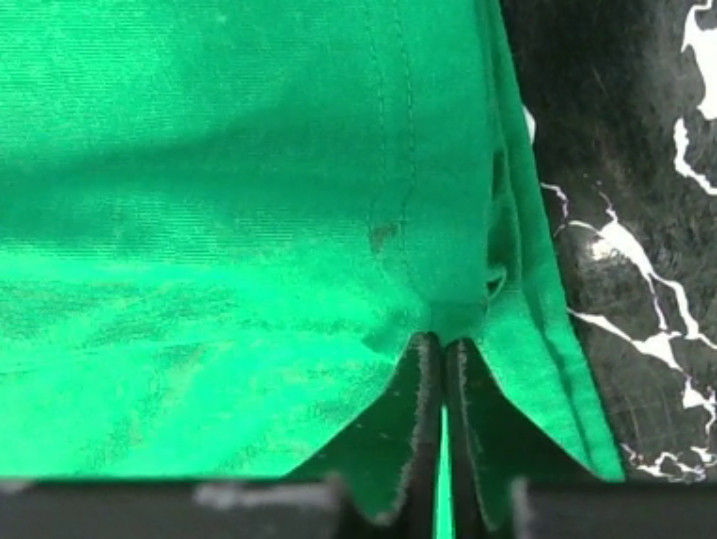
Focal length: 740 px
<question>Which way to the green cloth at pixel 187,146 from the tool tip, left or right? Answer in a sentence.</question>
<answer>With respect to the fingers, the green cloth at pixel 187,146 is located on the left.</answer>
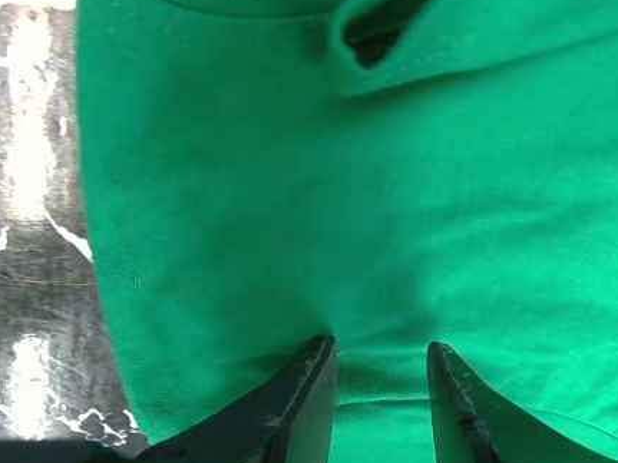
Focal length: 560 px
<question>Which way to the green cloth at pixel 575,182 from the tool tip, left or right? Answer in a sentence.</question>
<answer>With respect to the fingers, the green cloth at pixel 575,182 is located on the right.</answer>
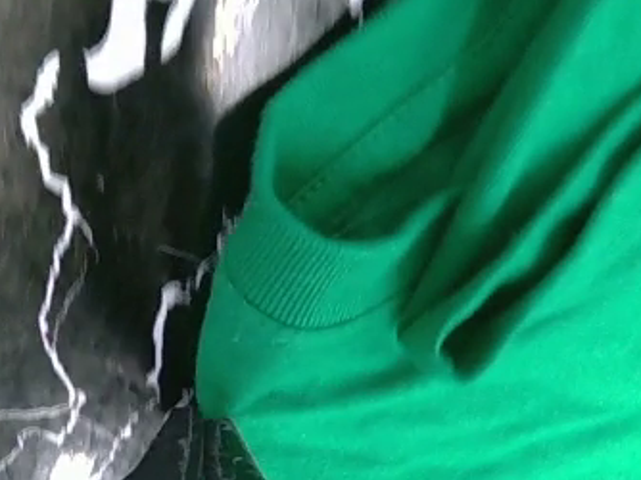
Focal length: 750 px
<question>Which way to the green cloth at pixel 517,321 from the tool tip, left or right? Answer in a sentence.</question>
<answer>With respect to the fingers, the green cloth at pixel 517,321 is located on the right.</answer>
